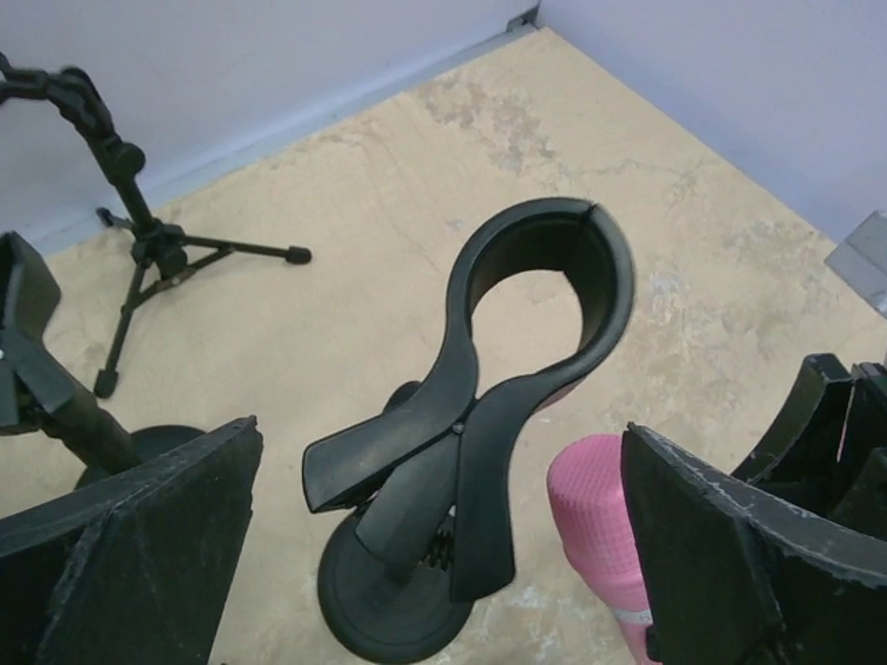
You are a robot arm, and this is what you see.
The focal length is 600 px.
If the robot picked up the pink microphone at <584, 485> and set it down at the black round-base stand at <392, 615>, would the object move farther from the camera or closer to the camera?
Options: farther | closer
farther

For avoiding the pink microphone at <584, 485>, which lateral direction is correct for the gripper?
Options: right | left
left

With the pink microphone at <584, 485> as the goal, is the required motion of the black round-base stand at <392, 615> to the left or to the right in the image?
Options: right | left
right

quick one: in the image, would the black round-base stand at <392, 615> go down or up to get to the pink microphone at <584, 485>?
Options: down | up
up

